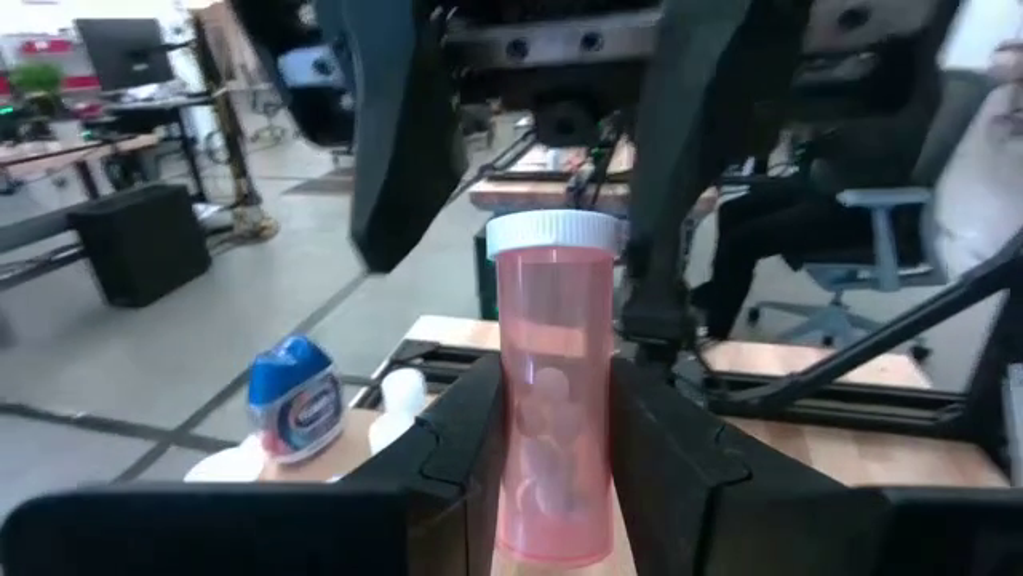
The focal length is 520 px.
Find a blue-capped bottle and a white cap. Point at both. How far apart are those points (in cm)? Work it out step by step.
Blue-capped bottle: at (296, 407), depth ≈ 39.5 cm
White cap: at (403, 386), depth ≈ 40.3 cm
Offset across the image ≈ 8.2 cm
Depth offset = 40.3 − 39.5 = 0.8 cm
Total distance = √(offset across the image² + depth offset²) = √(8.2² + 0.8²) = 8.2 cm
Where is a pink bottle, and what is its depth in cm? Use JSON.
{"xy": [552, 247], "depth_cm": 10.1}
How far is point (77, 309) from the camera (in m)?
2.858
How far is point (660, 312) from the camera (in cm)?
61.5
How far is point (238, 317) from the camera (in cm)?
271.9
